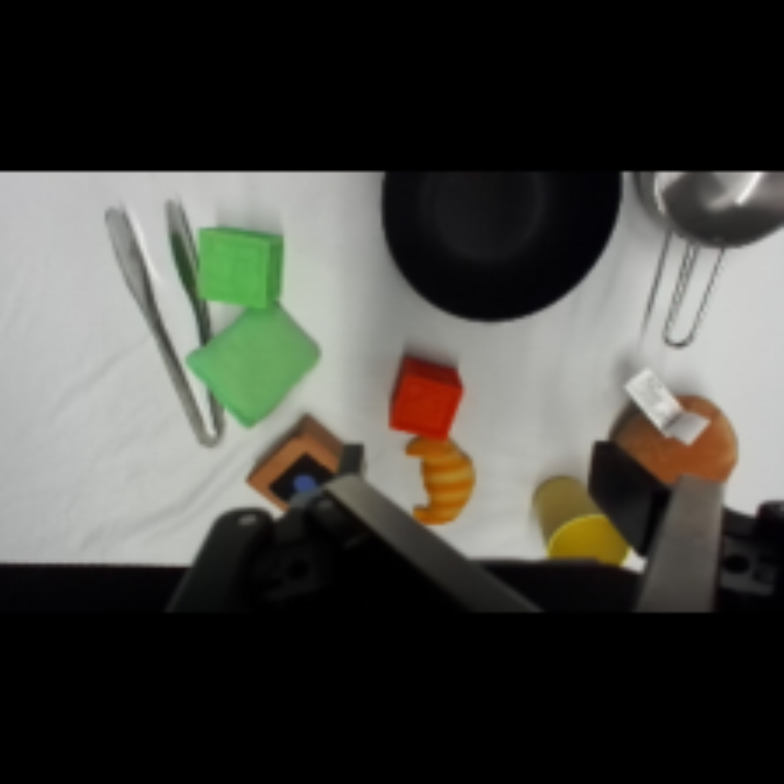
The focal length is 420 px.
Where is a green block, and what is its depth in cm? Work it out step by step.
Pixel: (236, 267)
Edge pixels: (241, 232), (241, 302)
Size in the image = 302 - 232 = 70 px
Actual size ≈ 5.5 cm
Depth = focal length * actual size / size in the image = 420 * 5.5 / 70 = 33.0 cm
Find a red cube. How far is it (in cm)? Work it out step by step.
Pixel: (425, 404)
Edge pixels: (419, 435), (436, 364)
Size in the image = sqrt((436 - 419)^2 + (435 - 364)^2) = 73 px
Actual size ≈ 7.1 cm
Depth = focal length * actual size / size in the image = 420 * 7.1 / 73 = 40.8 cm
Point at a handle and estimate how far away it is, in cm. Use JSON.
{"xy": [691, 257], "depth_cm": 38.6}
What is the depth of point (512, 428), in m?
0.46
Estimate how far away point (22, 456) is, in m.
0.47
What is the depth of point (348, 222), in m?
0.38
